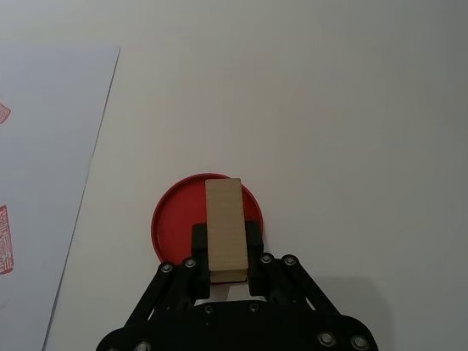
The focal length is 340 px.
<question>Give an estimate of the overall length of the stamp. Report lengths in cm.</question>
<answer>5 centimeters.</answer>
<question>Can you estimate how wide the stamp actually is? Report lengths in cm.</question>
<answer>2 centimeters.</answer>
